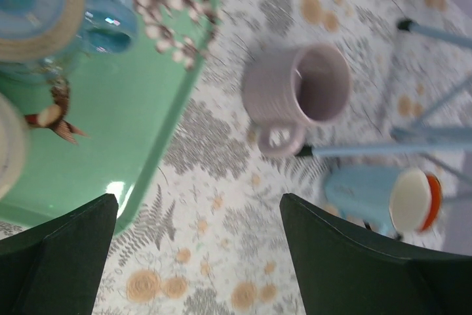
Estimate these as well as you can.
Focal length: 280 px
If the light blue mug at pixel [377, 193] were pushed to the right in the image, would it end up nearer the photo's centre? no
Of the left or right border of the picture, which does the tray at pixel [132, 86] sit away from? right
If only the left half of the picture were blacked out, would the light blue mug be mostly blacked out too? no
